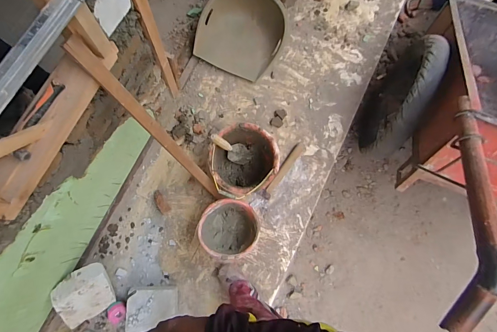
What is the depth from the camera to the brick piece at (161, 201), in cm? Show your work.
Opposite edges: (155, 191), (167, 214)
Real size parallel to the image plane ≈ 11.8 cm
Size in the image = sqrt((167 - 155)^2 + (214 - 191)^2) = 26 px
Focal length ≈ 290 px
Depth = focal length * real size / size in the image = 290 * 11.8 / 26 = 131.6 cm
